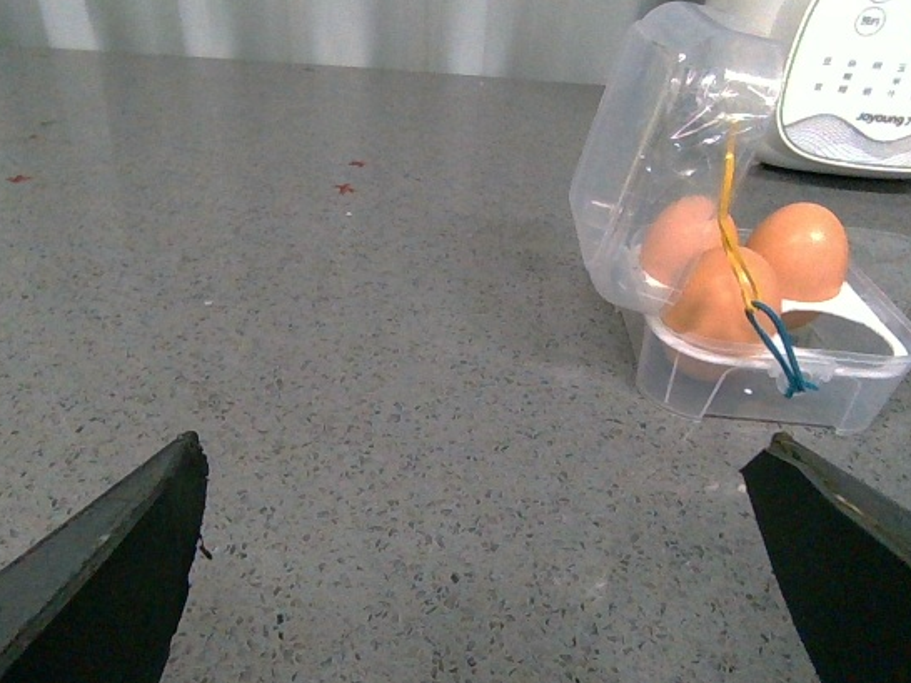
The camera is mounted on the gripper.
Q1. How far should I advance the hand so its fingertips are level with the egg near column 803, row 239?
A: 7.9 cm B: 17.7 cm C: 5.2 cm D: 11.8 cm
A1. B

Q2. Identify whether the egg near column 803, row 239 is left or right of the gripper in the image.
A: right B: left
A2. A

